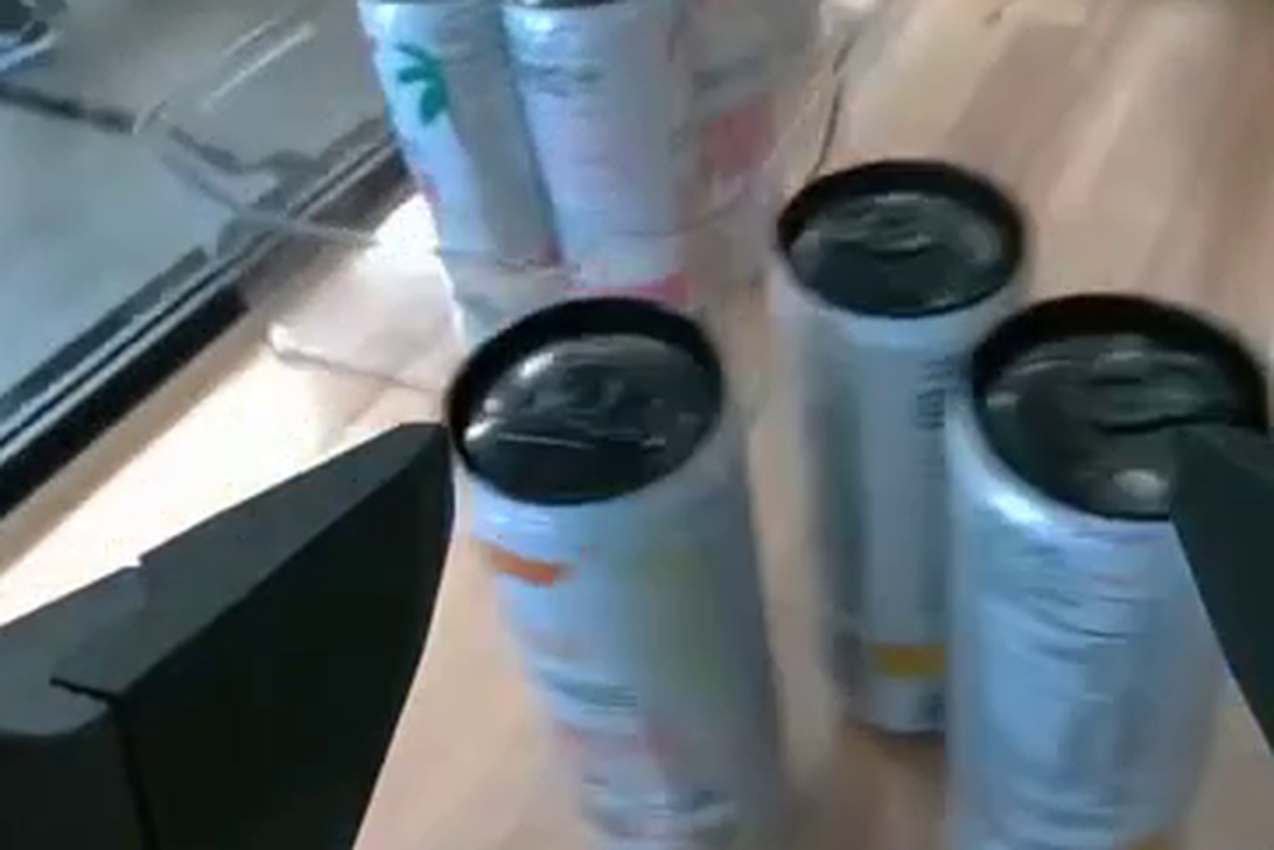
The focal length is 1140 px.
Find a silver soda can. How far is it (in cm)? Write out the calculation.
Pixel: (593, 15)
Opposite edges: (535, 135), (691, 114)
Apparent size = √((691 − 535)² + (135 − 114)²) = 157 px
Real size ≈ 5.3 cm
Distance = focal length × real size ÷ apparent size = 1140 × 5.3 ÷ 157 = 38.5 cm
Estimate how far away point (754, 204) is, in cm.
45.9
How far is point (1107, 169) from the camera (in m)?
0.523
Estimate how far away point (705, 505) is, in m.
0.211
